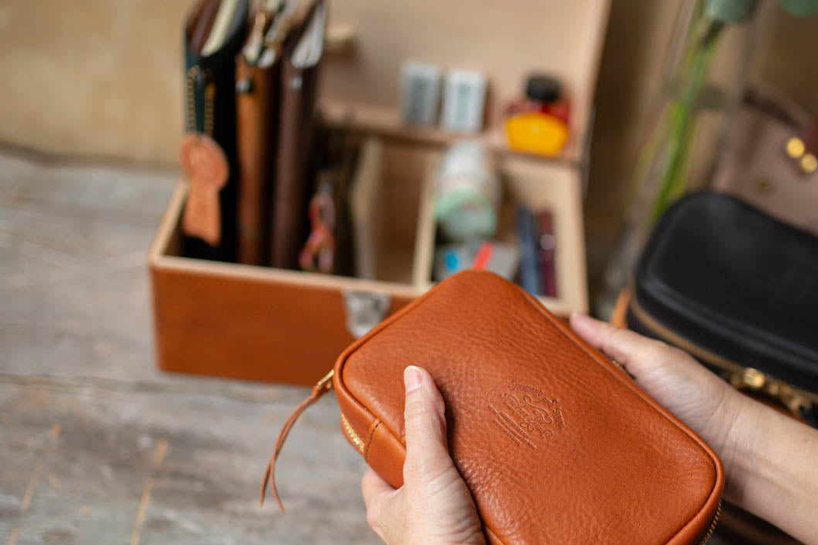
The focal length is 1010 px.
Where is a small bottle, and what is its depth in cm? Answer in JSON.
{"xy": [540, 118], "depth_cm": 80.1}
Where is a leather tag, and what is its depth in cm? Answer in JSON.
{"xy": [203, 186], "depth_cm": 69.0}
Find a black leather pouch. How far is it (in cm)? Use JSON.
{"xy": [789, 313], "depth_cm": 66.0}
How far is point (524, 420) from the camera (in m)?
0.514
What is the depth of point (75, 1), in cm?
78.5
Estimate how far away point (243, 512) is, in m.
0.674
